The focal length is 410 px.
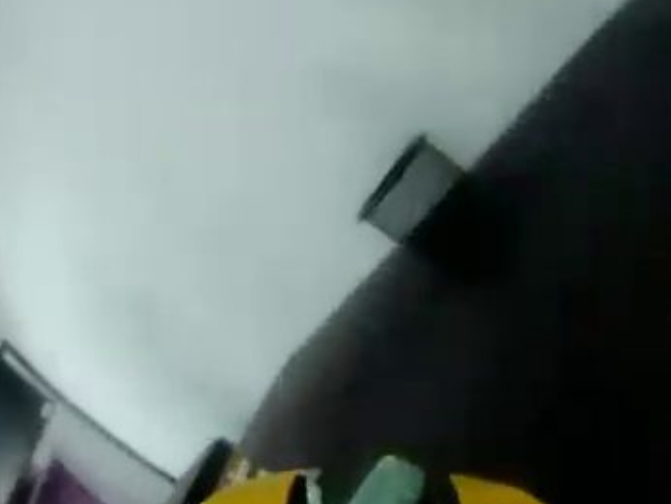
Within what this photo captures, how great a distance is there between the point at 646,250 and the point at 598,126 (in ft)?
0.499

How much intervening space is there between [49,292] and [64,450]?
1.579 m

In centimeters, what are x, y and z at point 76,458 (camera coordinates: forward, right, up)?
(209.6, -180.8, -132.7)

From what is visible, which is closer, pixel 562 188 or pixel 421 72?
pixel 562 188

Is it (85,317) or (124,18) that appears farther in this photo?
(85,317)

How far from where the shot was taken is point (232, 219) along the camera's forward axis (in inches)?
29.91

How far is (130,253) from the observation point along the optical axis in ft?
3.113

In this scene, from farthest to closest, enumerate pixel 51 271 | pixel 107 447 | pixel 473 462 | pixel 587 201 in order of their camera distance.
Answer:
pixel 107 447 > pixel 51 271 > pixel 587 201 > pixel 473 462

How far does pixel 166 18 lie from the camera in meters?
0.548

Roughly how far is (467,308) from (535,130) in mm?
228

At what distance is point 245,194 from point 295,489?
657mm

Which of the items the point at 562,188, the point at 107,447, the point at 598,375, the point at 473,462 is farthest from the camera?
the point at 107,447

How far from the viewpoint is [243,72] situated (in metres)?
0.572

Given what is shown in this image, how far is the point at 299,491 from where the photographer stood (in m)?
0.092

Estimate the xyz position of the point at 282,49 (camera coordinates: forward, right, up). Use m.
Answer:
(0.531, -0.080, 0.291)

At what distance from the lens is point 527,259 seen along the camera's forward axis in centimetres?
23.3

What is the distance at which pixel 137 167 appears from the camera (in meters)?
0.761

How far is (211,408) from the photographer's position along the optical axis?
4.410ft

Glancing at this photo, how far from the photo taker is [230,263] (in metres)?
0.836

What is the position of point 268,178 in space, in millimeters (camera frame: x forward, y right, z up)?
(674, -112, 124)

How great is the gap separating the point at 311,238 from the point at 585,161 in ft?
1.749

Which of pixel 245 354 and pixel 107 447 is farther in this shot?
pixel 107 447

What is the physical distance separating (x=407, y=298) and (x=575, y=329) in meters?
0.257
